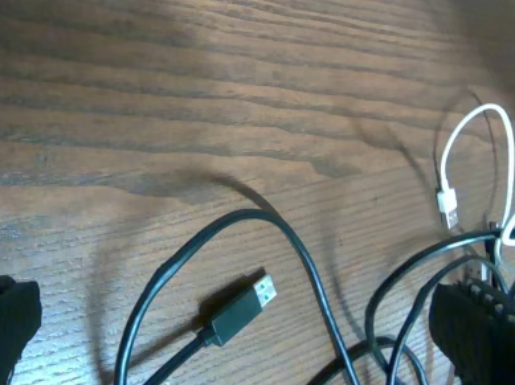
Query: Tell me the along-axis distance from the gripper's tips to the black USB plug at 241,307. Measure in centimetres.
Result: approx. 7.1 cm
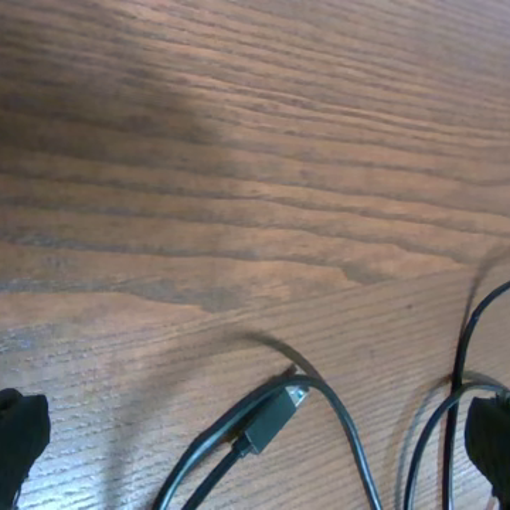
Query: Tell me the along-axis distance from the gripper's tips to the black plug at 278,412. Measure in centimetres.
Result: approx. 7.6 cm
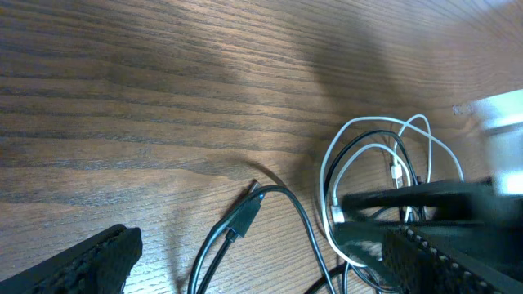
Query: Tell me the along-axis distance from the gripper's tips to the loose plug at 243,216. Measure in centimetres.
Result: approx. 7.7 cm
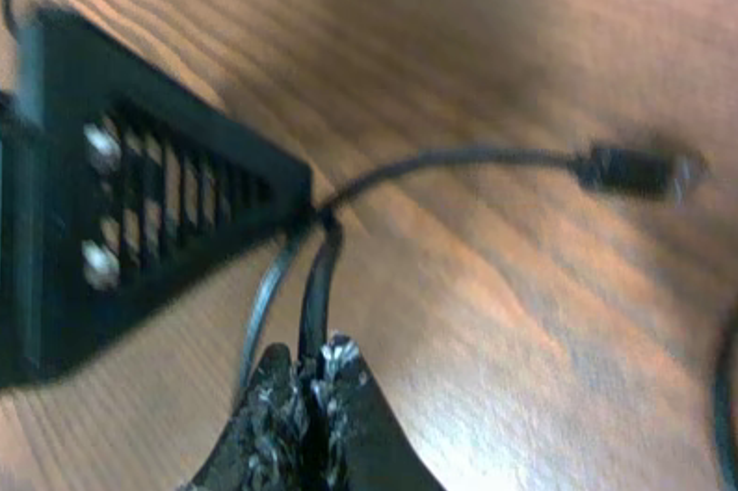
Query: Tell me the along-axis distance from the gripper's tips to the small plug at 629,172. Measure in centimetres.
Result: approx. 10.6 cm
